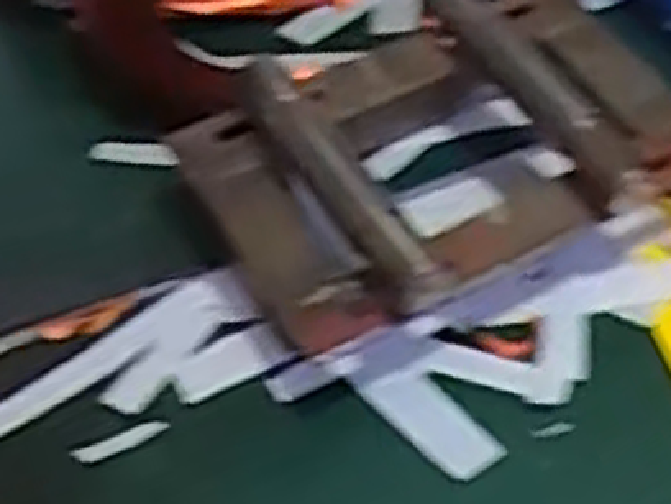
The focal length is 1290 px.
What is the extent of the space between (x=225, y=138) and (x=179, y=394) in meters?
0.109

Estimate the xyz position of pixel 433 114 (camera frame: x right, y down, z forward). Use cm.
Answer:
(4.4, -6.1, 57.0)

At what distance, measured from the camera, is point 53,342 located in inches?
20.36

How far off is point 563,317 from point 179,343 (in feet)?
0.489

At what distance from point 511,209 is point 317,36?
18.7 cm

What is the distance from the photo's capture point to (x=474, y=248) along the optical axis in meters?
0.498

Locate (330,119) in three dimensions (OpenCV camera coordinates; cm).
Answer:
(-0.2, -5.6, 54.3)

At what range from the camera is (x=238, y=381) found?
0.498 meters

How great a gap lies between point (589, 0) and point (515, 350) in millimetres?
238

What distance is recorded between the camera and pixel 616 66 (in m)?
0.550

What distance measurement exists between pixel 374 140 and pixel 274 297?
10.6 centimetres

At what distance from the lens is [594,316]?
0.494 metres

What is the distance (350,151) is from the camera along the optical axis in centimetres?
56.5

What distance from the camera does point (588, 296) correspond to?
503 mm

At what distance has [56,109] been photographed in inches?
24.02

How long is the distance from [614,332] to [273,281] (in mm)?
132

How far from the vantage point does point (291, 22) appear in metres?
0.649

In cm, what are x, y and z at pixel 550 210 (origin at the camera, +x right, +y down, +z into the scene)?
(8.4, -1.6, 49.7)
